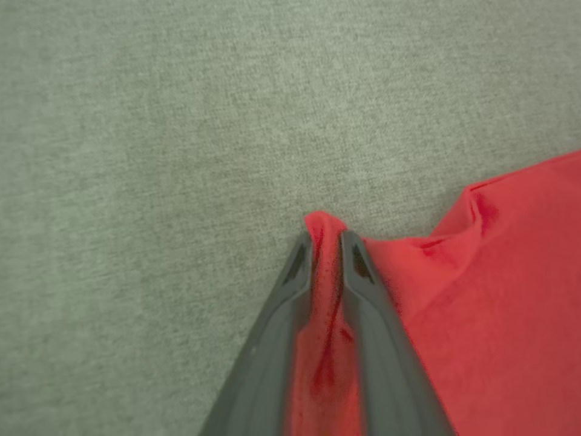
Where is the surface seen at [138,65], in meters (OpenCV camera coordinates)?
(-0.053, -0.053, 0.106)

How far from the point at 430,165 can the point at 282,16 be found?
0.078m

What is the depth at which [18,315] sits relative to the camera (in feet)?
0.310

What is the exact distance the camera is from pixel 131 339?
93 millimetres

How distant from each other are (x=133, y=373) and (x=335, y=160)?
0.090m

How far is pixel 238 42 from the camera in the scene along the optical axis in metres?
0.107

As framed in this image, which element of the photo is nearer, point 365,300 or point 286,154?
point 365,300

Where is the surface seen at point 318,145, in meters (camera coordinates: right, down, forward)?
(0.009, -0.025, 0.101)

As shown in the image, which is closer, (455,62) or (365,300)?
(365,300)

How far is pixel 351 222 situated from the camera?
0.318ft

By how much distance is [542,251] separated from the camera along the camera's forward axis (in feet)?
0.309

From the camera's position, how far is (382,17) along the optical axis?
11.0 centimetres

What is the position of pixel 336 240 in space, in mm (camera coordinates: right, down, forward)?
(14, 7, 94)

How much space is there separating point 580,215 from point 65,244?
0.176 meters

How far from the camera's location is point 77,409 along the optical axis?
3.60 inches

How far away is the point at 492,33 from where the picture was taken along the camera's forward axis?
110 mm

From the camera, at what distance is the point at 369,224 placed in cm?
9.7

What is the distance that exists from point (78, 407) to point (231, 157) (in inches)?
3.43

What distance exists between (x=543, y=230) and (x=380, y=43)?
0.301 feet

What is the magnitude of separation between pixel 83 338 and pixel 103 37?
101 mm

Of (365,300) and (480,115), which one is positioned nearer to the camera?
(365,300)
